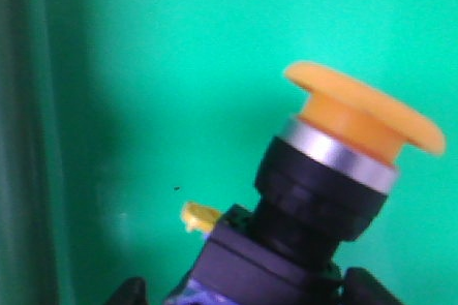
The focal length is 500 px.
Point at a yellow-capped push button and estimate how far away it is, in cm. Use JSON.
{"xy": [358, 114], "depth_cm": 10.0}
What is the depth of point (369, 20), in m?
0.192
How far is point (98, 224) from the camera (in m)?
0.177
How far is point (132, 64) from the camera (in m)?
0.181
